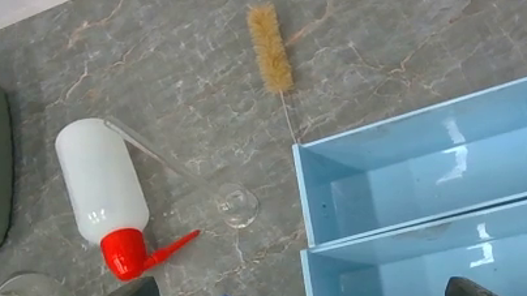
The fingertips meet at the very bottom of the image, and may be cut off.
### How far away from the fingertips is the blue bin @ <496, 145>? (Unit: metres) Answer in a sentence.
The blue bin @ <496, 145> is 0.278 m away.

